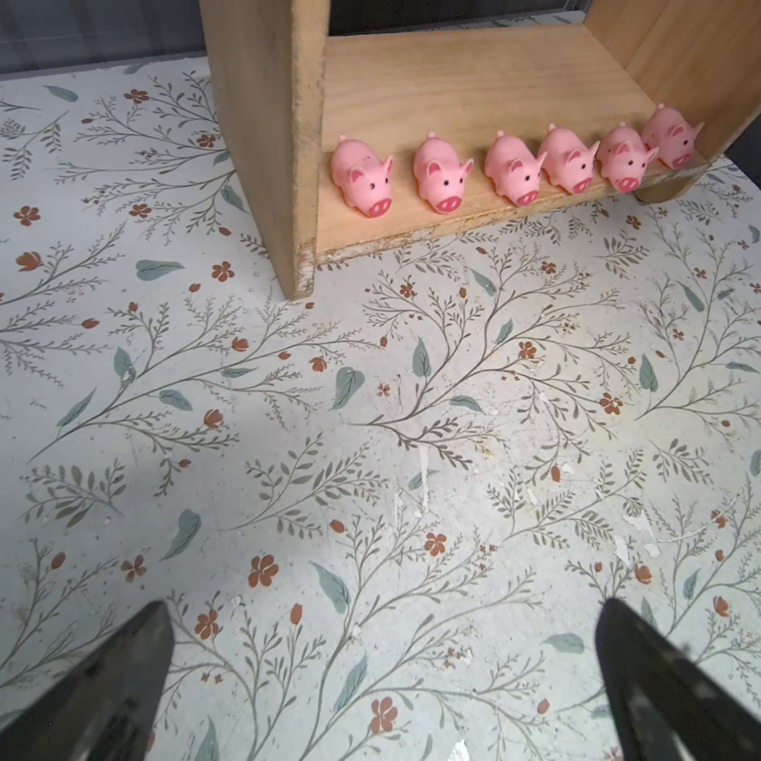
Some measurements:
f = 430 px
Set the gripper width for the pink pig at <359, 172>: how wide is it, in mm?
39 mm
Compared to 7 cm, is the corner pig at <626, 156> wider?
no
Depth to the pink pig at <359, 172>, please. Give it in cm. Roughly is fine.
26 cm
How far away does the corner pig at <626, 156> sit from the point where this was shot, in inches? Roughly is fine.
13 in
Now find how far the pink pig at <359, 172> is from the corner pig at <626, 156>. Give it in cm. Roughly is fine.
21 cm
